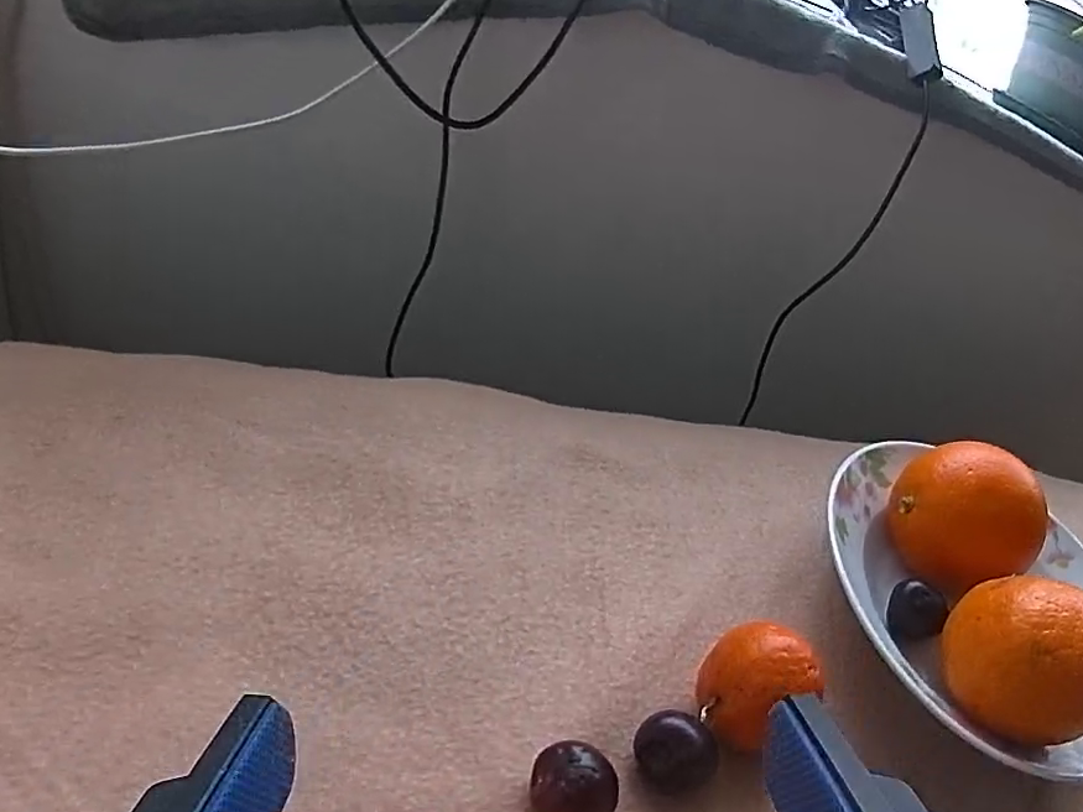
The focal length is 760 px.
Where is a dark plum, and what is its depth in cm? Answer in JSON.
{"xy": [571, 789], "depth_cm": 18.6}
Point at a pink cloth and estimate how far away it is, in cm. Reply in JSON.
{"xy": [6, 576], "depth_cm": 19.8}
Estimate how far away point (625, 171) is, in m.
0.399
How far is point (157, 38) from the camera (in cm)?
30.9
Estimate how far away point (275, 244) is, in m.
0.402
